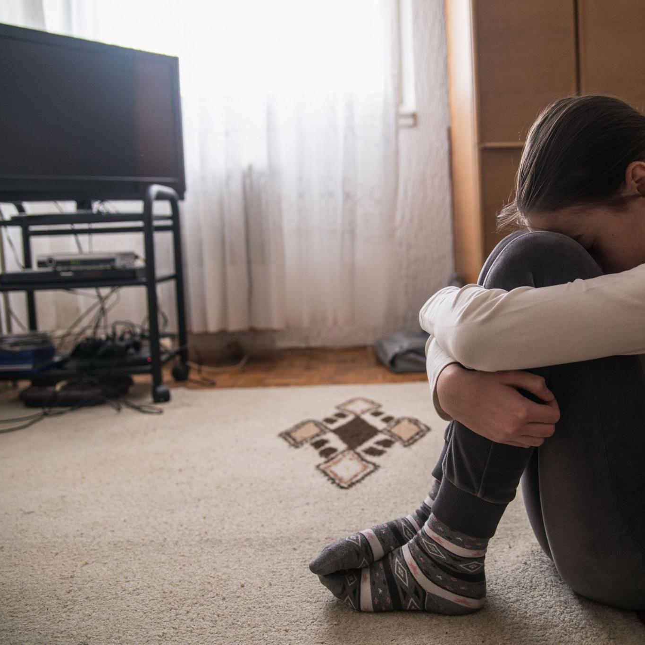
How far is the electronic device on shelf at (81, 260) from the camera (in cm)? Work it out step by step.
Opposite edges: (36, 263), (139, 259)
True size ≈ 33.8 cm
Size in pixels = sqrt((139 - 36)^2 + (263 - 259)^2) = 103 px
Focal length ≈ 620 px
Distance from the camera = focal length * true size / size in pixels = 620 * 33.8 / 103 = 203.5 cm
